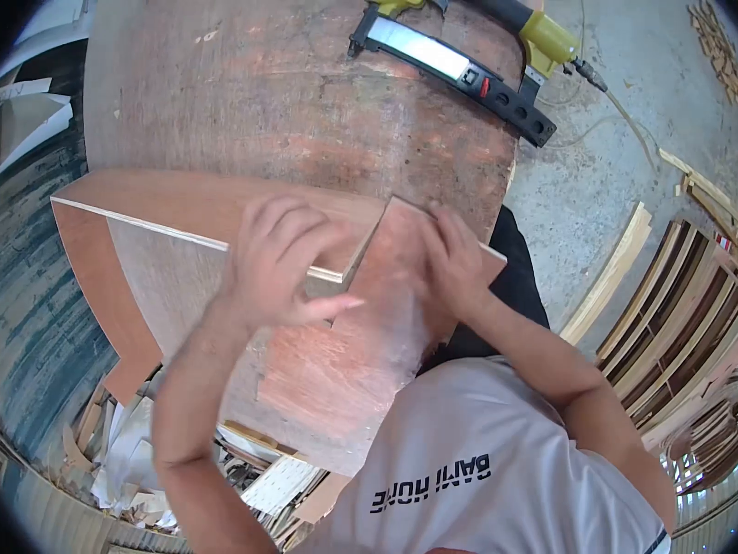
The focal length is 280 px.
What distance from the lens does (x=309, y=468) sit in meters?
1.739

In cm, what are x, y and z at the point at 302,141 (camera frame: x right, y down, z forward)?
(-10.2, -20.6, 38.9)

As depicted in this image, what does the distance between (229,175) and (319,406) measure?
69.7 centimetres

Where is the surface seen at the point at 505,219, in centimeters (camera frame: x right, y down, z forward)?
(45.6, -19.3, 85.5)

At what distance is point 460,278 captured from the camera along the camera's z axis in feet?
1.184

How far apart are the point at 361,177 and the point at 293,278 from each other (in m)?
0.241

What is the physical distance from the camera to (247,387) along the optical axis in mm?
918

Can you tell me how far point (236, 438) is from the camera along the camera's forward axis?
1.391 meters

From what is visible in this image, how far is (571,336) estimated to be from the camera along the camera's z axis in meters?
1.272

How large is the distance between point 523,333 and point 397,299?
0.725 feet

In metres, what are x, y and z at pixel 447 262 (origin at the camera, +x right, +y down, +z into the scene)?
(0.102, -0.019, 0.361)

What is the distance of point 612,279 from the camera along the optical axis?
1.042 metres

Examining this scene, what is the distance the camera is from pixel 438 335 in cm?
52.9

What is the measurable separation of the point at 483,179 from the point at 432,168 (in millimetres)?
75

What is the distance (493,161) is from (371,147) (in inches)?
6.81

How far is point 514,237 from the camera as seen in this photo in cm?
78.8

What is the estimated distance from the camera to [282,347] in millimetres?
676
